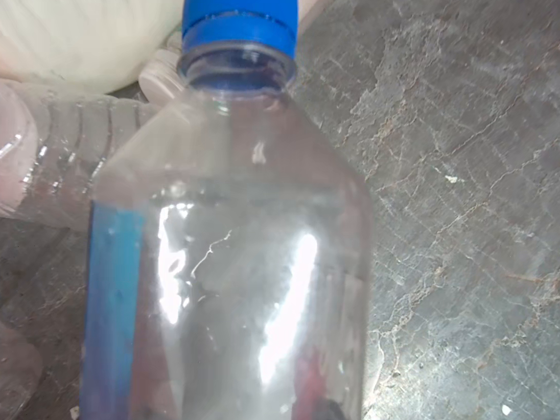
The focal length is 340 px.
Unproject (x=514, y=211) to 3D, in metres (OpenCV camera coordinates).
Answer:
(0.140, 0.002, 0.247)

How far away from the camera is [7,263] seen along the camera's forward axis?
0.174 metres

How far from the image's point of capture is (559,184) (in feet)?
0.848

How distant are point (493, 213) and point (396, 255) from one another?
68mm

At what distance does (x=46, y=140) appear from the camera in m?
0.137

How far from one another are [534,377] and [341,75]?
0.201 metres

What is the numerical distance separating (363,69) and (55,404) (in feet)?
0.890

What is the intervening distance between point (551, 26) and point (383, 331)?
0.238 meters

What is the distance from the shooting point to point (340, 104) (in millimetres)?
243

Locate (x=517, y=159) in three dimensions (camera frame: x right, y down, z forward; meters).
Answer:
(0.147, -0.029, 0.258)

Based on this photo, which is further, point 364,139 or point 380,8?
point 380,8

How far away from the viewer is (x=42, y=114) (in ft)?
0.458

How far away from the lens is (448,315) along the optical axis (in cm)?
22.1

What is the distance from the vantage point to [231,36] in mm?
80

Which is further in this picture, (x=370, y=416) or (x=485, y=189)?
(x=485, y=189)

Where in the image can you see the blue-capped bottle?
[228,293]

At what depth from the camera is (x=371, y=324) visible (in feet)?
0.690

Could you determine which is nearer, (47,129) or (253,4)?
(253,4)
